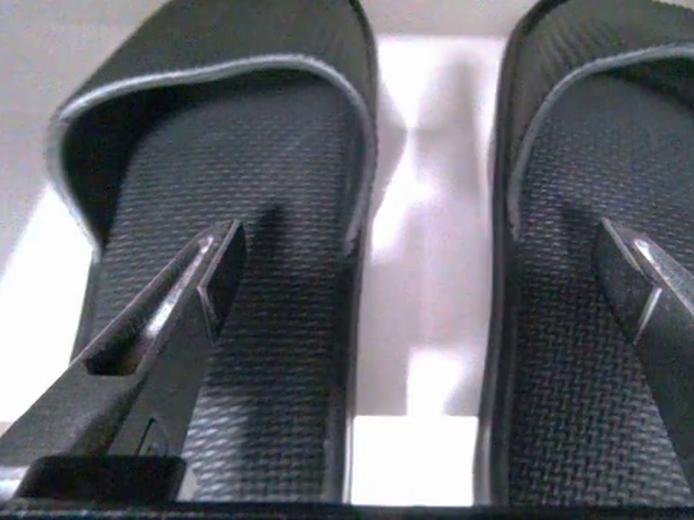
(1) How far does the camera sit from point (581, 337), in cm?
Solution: About 13.2cm.
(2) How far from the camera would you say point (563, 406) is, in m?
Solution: About 0.127m.
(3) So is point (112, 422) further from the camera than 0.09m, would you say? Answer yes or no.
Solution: No.
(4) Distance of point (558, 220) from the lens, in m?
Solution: About 0.147m.
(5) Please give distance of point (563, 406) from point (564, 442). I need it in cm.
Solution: About 1.0cm.
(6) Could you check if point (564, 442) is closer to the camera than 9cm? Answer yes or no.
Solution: No.
